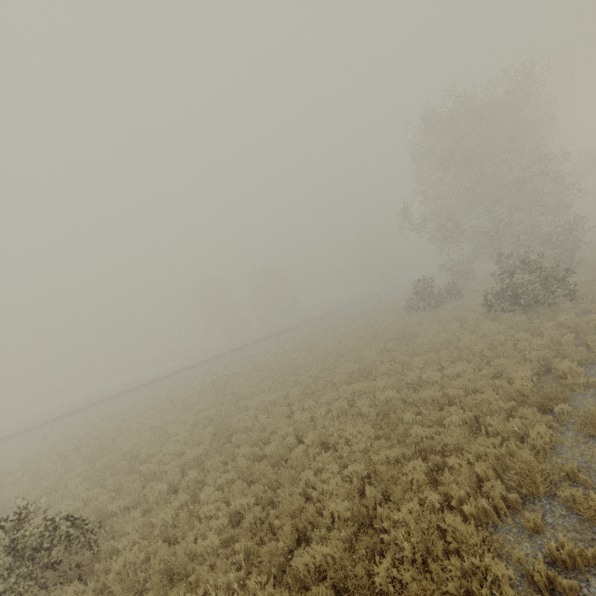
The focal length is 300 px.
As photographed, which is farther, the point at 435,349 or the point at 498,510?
the point at 435,349

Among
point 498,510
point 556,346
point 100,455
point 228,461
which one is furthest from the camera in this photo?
point 100,455

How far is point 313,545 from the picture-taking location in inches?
209

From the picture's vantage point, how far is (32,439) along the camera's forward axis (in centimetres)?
2294

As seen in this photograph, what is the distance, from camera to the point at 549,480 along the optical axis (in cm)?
518

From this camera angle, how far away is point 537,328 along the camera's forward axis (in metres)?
13.4

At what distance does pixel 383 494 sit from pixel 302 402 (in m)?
6.37

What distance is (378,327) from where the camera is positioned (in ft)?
81.5

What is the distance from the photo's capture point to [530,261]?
15992 millimetres

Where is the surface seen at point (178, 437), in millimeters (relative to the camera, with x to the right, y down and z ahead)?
(-5192, 6041, 12930)

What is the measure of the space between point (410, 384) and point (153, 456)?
11.1m

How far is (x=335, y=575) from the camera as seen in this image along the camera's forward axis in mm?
4828

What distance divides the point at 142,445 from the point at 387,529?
1233 cm

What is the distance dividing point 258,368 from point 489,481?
1831cm

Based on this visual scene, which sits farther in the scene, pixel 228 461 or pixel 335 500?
pixel 228 461

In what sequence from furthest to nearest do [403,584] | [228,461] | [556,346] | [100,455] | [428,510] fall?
[100,455]
[556,346]
[228,461]
[428,510]
[403,584]

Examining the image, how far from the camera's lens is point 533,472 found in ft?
17.5

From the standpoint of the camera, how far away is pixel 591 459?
572 centimetres

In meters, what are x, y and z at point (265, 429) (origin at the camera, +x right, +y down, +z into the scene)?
(-1.30, 5.33, 12.06)

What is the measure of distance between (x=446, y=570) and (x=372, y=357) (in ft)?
39.0

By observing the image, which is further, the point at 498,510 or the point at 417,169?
the point at 417,169
